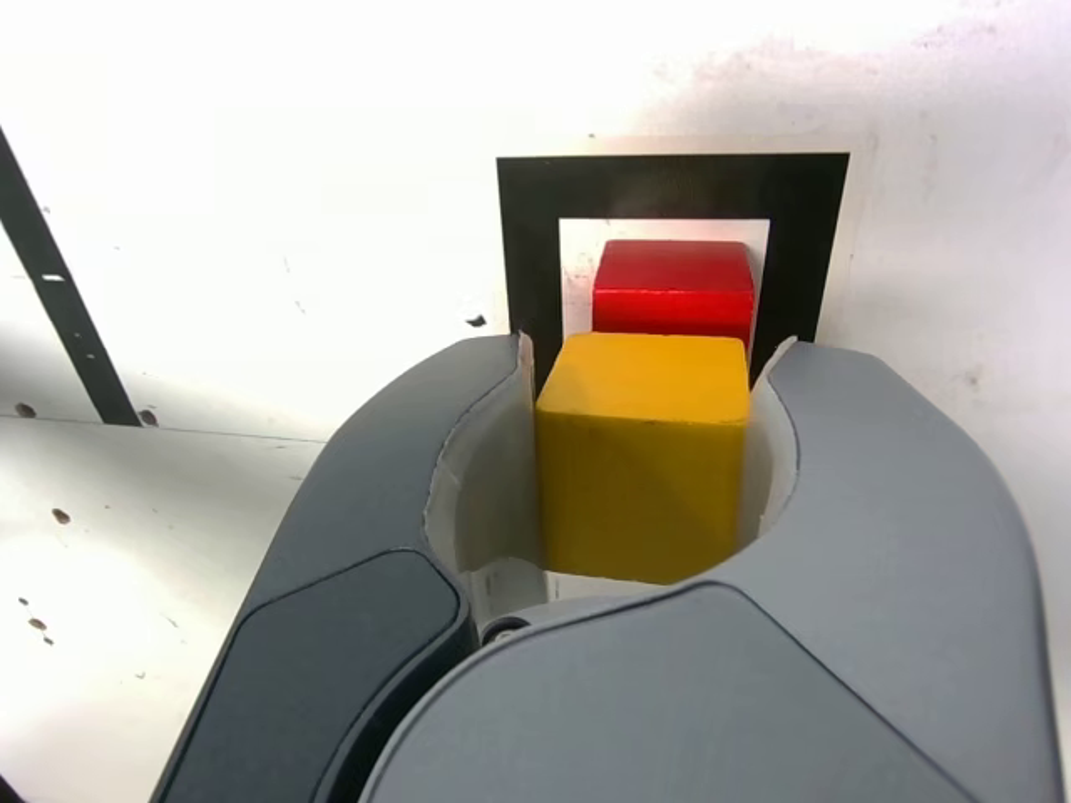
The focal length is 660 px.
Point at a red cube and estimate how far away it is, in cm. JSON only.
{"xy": [673, 286], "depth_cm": 16.4}
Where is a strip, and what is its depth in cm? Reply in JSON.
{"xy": [59, 293], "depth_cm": 25.2}
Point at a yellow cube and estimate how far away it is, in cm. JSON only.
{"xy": [643, 452], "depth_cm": 11.7}
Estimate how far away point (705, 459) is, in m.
0.12
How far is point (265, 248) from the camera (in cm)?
22.3
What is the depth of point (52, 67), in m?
0.20
